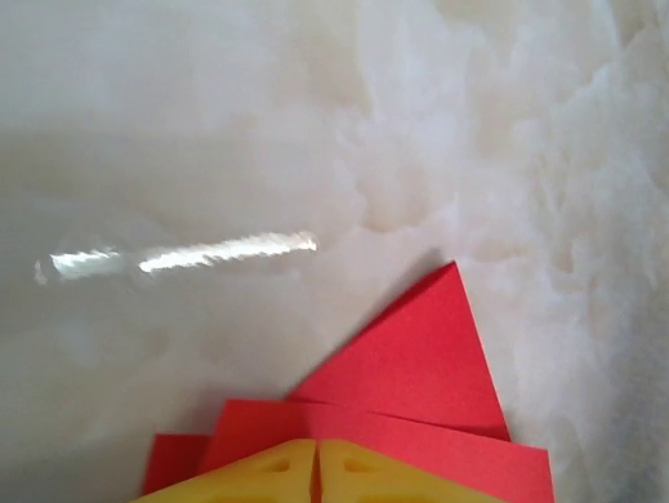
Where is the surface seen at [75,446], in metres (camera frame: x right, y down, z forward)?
(-0.035, 0.027, 0.066)

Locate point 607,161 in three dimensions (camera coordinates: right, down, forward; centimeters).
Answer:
(8.6, -2.8, 16.4)

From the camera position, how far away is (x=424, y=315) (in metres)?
0.106

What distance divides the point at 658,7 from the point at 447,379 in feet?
0.513

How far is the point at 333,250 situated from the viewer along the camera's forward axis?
9.4cm

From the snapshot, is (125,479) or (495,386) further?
(495,386)

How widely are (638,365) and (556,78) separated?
0.118 metres

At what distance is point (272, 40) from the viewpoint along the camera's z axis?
8.3 cm

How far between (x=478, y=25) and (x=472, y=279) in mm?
57

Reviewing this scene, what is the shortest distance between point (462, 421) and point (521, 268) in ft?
0.145

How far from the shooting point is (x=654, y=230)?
19.4cm

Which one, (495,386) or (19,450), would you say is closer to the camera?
(19,450)

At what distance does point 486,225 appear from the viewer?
124 mm

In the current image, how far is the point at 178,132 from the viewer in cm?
7.4

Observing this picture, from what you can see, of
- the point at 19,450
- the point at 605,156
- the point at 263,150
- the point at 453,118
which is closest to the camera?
the point at 19,450

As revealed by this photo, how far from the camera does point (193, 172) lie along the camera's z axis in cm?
7.5

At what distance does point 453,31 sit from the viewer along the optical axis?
0.112 metres

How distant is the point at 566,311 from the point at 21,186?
14.4 cm

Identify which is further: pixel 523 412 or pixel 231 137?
pixel 523 412

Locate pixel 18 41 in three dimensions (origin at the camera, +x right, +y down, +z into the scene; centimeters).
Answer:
(-3.8, -2.5, 6.0)

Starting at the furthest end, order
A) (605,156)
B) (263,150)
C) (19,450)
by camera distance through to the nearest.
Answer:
(605,156) > (263,150) > (19,450)

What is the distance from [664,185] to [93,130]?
0.671 ft

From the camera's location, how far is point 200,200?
7.6 cm
